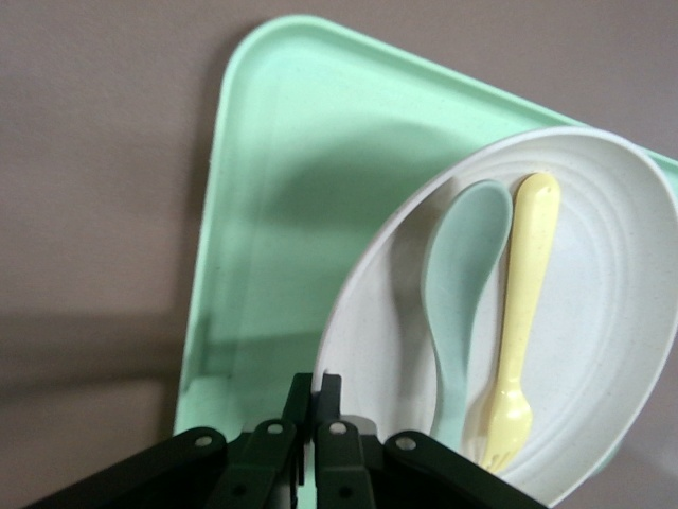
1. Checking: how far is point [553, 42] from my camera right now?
22.2 cm
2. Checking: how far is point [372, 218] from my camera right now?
20.1 cm
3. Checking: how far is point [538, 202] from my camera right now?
17.1 cm
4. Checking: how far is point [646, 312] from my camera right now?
20.1 cm
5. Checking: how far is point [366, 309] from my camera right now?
15.9 cm
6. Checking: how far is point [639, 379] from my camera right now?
20.8 cm
